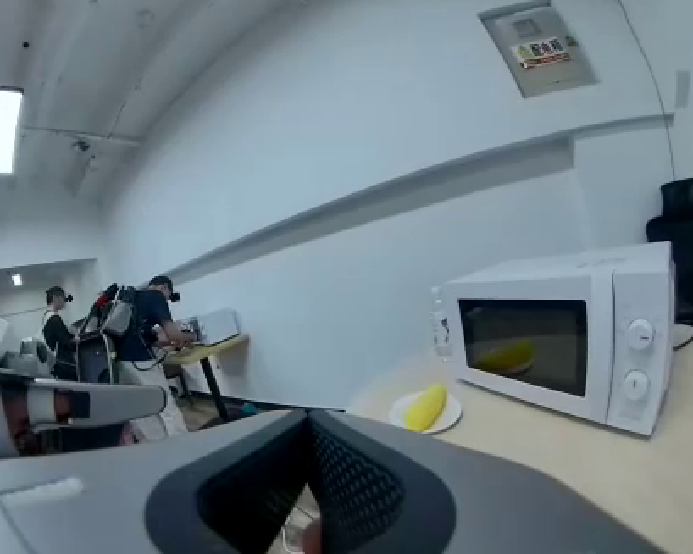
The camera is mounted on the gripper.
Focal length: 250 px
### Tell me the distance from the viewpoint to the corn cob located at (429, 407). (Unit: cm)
47.7

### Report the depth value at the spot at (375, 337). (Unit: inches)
63.0

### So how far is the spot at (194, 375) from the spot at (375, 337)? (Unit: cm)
226.5

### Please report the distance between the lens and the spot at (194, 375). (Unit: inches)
98.6

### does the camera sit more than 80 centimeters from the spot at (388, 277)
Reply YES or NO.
YES

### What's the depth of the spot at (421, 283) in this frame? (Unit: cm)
145.7

